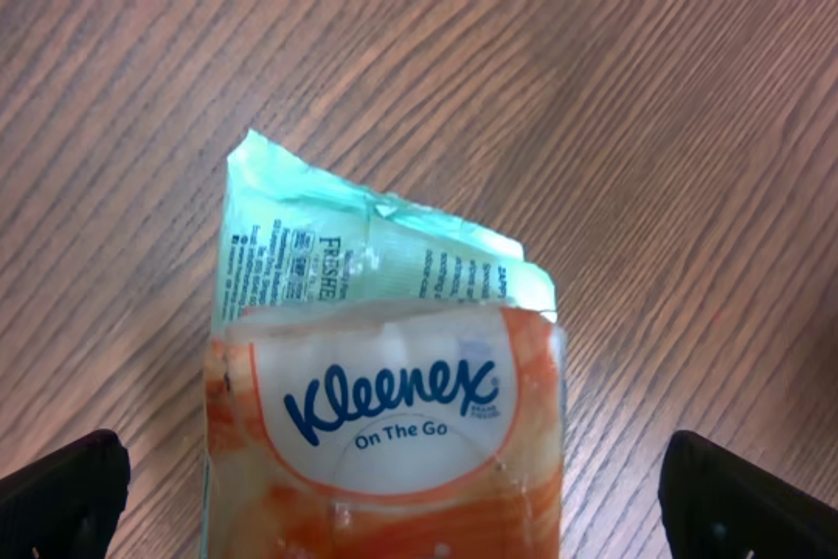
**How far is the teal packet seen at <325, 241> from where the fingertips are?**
4.3 cm

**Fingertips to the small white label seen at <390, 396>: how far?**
2.9 cm

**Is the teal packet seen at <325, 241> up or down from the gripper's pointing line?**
up

